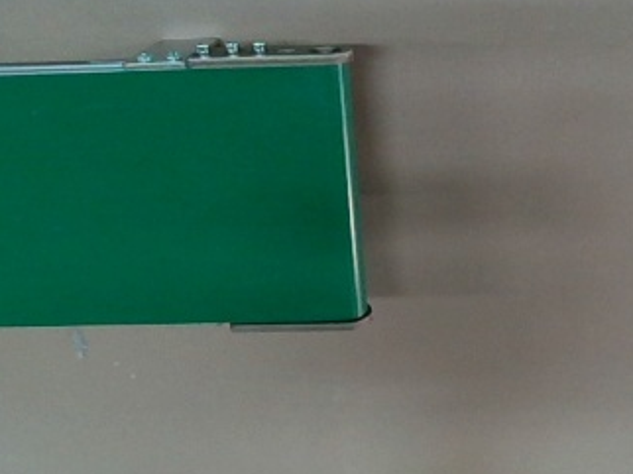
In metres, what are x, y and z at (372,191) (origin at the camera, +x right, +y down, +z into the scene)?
(0.036, -0.029, 0.485)

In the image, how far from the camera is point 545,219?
47.3cm

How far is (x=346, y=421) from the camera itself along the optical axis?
0.57 metres

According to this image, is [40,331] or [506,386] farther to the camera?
[40,331]

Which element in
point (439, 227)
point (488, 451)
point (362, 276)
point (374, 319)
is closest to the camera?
point (362, 276)

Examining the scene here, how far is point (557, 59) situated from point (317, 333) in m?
0.24

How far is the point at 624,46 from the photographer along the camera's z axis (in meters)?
0.42

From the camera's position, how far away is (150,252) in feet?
1.46

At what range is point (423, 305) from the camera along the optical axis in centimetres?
51.4

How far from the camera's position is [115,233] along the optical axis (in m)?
0.44

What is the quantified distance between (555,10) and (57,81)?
0.27m

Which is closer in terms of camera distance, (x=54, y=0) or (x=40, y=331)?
(x=54, y=0)

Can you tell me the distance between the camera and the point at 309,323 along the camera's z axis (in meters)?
0.45

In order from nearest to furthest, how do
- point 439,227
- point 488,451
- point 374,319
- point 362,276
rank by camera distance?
point 362,276 < point 439,227 < point 374,319 < point 488,451

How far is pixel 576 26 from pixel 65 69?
0.28 metres

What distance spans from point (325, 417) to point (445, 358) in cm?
10.3

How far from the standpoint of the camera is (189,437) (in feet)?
1.95

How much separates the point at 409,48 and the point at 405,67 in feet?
0.04

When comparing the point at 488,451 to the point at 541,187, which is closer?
the point at 541,187

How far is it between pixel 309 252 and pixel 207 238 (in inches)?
2.24

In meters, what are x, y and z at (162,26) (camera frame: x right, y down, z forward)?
(-0.088, -0.123, 0.462)

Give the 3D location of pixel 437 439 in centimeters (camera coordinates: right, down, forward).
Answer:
(9.0, 15.1, 56.1)

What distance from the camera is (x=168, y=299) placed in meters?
0.46
